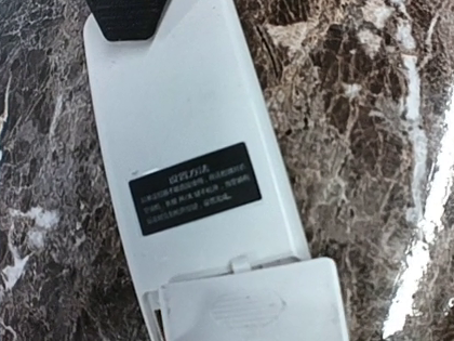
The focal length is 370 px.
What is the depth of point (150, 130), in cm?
10.7
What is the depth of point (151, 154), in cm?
10.7
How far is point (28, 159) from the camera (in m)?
0.13
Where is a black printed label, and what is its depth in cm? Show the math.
Location: (203, 186)
Edge pixels: (136, 208), (254, 170)
Span in the image = sqrt((254 - 136)^2 + (208 - 170)^2) = 124 px
Real span: about 3.7 cm
Distance = focal length * real span / span in the image = 370 * 3.7 / 124 = 11.0 cm
